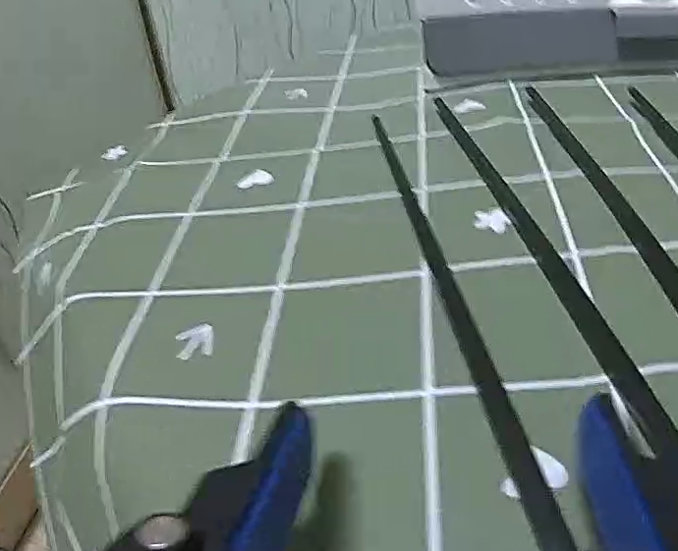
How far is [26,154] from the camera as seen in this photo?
64.8cm

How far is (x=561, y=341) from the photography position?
15.7 centimetres

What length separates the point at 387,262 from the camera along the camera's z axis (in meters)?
0.199

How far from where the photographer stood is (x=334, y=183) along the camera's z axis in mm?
249

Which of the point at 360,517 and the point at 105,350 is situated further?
the point at 105,350

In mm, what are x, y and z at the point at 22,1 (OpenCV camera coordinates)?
(-391, -317, 597)

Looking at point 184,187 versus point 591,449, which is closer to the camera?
point 591,449

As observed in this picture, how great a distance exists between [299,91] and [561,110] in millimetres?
153

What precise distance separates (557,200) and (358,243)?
0.074m

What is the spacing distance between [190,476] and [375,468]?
0.048 m

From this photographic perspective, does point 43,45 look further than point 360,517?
Yes

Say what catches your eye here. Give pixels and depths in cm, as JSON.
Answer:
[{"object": "counter", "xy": [208, 327], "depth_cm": 19.0}]

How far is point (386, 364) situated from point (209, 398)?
0.051 metres

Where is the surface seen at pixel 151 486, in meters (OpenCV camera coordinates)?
(-0.050, 0.054, 0.146)

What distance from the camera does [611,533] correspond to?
0.089m

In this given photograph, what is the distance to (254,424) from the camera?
156 millimetres

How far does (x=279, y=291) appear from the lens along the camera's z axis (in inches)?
7.82

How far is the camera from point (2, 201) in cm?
62.2
